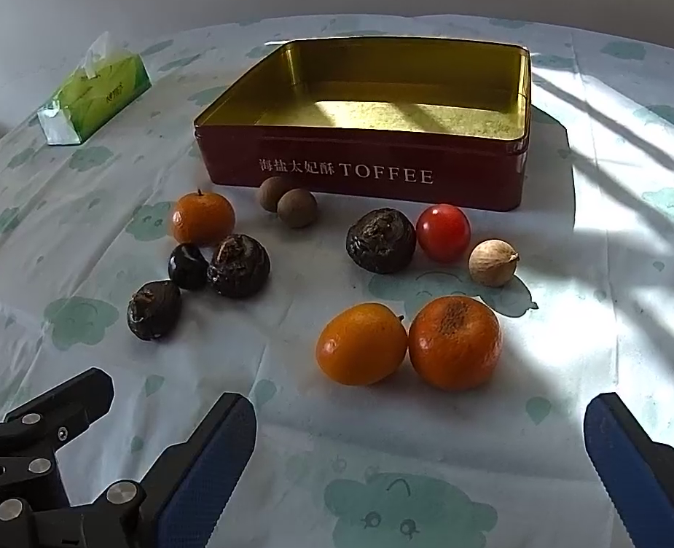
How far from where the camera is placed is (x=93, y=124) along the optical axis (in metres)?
0.460

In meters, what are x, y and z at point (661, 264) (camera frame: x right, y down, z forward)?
(0.189, -0.006, 0.214)

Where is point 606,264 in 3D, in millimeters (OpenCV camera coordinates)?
(152, -6, 222)

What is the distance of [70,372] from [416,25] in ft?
1.818

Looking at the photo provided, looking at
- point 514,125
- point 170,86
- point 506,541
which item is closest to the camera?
point 506,541

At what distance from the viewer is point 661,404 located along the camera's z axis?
16.1 centimetres

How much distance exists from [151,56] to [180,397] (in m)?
0.659

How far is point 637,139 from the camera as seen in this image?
30.1 centimetres

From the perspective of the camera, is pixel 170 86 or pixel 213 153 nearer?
pixel 213 153

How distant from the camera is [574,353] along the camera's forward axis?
191 mm

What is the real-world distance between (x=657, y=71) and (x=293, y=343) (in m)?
0.504

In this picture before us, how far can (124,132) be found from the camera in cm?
44.9

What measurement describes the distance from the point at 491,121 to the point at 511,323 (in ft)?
0.663

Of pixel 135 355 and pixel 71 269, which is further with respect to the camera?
pixel 71 269

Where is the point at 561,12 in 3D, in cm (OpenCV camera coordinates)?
(33.7, -42.3, 56.0)

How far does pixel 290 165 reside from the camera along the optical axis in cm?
29.6

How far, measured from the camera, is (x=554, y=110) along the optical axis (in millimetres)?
344

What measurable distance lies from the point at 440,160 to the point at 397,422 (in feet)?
0.496

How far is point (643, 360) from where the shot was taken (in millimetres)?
178

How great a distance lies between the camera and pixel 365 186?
0.287 metres

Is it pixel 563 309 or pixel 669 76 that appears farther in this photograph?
pixel 669 76

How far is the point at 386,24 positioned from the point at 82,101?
0.406m

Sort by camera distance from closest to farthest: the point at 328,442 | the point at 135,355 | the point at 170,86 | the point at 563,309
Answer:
the point at 328,442 → the point at 563,309 → the point at 135,355 → the point at 170,86
